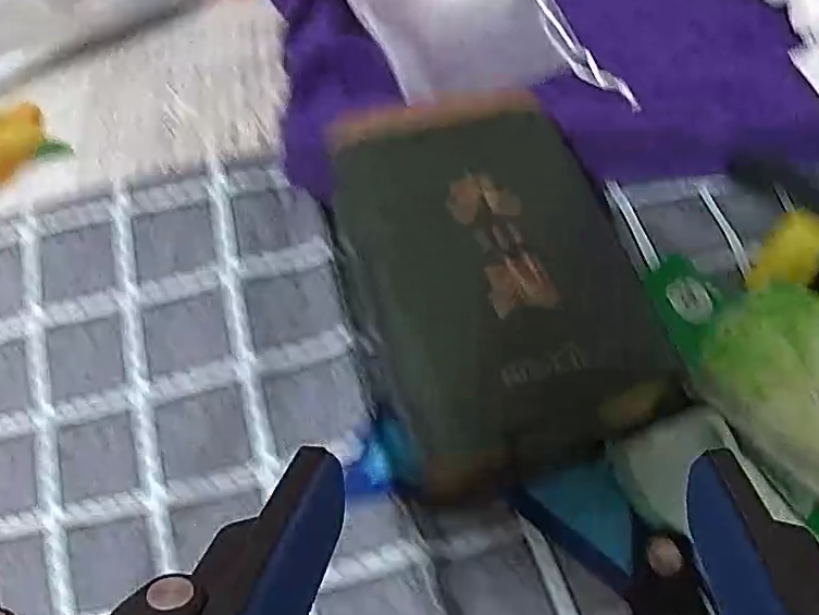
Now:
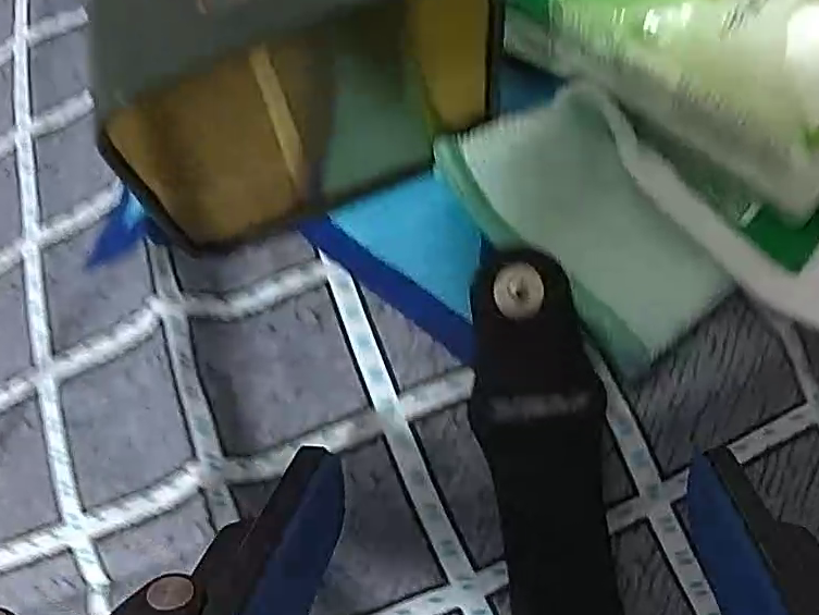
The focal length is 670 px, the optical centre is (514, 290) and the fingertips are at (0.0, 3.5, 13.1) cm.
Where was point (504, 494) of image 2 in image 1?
out of view
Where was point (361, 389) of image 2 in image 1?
[554, 614]
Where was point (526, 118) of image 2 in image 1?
[669, 431]
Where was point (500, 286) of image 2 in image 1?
[652, 553]
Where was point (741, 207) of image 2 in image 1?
[802, 502]
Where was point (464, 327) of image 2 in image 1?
[625, 577]
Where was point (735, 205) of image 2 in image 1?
[798, 500]
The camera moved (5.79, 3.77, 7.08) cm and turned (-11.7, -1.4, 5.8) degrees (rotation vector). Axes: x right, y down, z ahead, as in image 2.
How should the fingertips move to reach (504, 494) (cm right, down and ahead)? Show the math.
Same point in image 1: out of view, so can't triangulate
Estimated depth ≈ 13.0 cm
Right of the camera = (x - centre x) * depth / focal length = (504 - 514) * 13.0 / 670 = -0.2 cm
Down from the camera = (y - centre y) * depth / focal length = (494 - 290) * 13.0 / 670 = 4.0 cm
From the fingertips = (right, down, depth) - fingertips = (-0.2, 4.0, 13.0) - (0.0, 3.5, 13.1) = (-0.2, 0.5, -0.1) cm
Is that point where the fingertips would close? yes
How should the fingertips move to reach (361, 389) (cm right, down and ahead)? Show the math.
Same point in image 1: (554, 614)
Lens distortion: large, but it mostly cancels out here
Corrected for the turn = (554, 614) rotated by (11.7, 1.4, -5.8) degrees = (591, 453)
Shift in x = 591 - 361 = 230 px
Pixels from centre = 591 - 514 = 77 px
Depth = (focal length * move right - pixels from centre * move ahead) / shift = (670 * 5.79 - 77 * 7.08) / 230 = (3879.3 - 545.16) / 230 = 3334.14 / 230 = 14.5 cm
Right of the camera = (x - centre x) * depth / focal length = (361 - 514) * 14.5 / 670 = -3.3 cm
Down from the camera = (y - centre y) * depth / focal length = (389 - 290) * 14.5 / 670 = 2.1 cm
From the fingertips = (right, down, depth) - fingertips = (-3.3, 2.1, 14.5) - (0.0, 3.5, 13.1) = (-3.3, -1.4, 1.4) cm
Is that point where the fingertips would close? no
